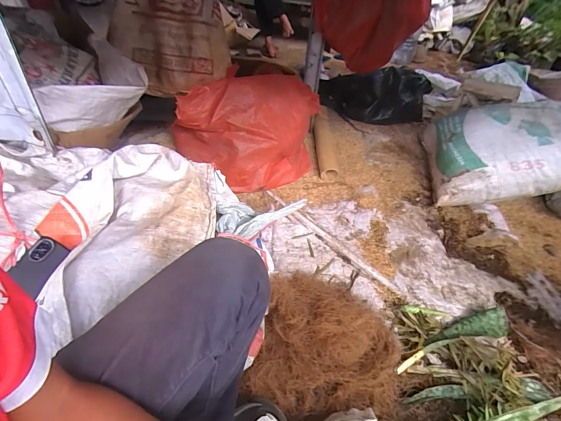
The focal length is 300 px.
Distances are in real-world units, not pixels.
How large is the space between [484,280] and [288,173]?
73.9 centimetres

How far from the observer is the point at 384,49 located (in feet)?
4.200

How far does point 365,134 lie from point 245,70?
0.733m

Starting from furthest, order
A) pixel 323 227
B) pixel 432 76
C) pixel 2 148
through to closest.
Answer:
pixel 432 76, pixel 323 227, pixel 2 148

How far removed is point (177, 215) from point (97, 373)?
0.359 m

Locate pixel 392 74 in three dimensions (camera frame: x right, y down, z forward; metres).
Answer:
(0.540, -0.656, 1.465)

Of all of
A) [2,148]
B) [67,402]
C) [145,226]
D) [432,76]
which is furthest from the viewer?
[432,76]

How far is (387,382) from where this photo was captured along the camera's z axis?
68.6 cm

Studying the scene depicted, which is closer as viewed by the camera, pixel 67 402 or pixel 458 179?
pixel 67 402

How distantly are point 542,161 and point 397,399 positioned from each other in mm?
951

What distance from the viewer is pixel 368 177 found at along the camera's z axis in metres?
1.320

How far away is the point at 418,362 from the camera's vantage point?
72.8 cm

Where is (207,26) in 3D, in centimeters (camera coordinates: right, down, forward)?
(-23.3, -58.8, 96.9)

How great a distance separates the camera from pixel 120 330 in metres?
0.362

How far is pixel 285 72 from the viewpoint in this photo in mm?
1123

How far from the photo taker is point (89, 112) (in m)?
0.815

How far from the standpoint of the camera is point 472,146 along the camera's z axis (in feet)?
3.639

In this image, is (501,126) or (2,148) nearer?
(2,148)

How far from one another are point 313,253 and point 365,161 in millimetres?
611

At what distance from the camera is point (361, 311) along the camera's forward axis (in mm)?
749

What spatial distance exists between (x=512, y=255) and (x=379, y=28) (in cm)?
93.1

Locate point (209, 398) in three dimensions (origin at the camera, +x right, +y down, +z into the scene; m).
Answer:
(-0.100, 0.266, 0.428)

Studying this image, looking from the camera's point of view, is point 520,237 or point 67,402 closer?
point 67,402
